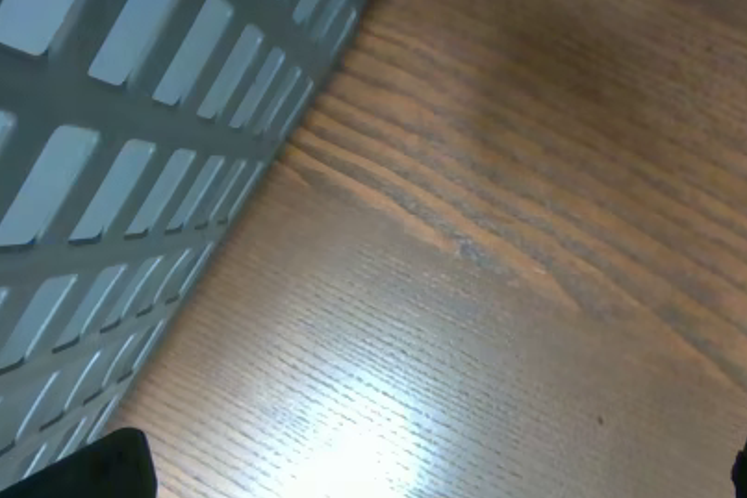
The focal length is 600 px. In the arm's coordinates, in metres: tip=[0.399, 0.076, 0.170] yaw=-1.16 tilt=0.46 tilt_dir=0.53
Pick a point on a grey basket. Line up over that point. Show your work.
Grey basket: at (89, 56)
Spot straight below the gripper: (459, 327)
Offset right in the picture ≈ -0.068 m
Offset up in the picture ≈ 0.071 m
Picture right, in the arm's axes = (cos(yaw), sin(yaw)) = (cos(-1.16), sin(-1.16)) = (0.399, -0.917)
Picture up, in the arm's axes = (-sin(yaw), cos(yaw)) = (0.917, 0.399)
Move = offset right * picture right + offset up * picture up = -0.068 * (0.399, -0.917) + 0.071 * (0.917, 0.399) = (0.038, 0.091) m
New position = tip + move = (0.399, 0.076) + (0.038, 0.091) = (0.437, 0.167) m
Distance to move = sqrt(0.038^2 + 0.091^2) = 0.099 m
Lined up before moving (within 0.02 m)? 0.099 >= 0.02, so no
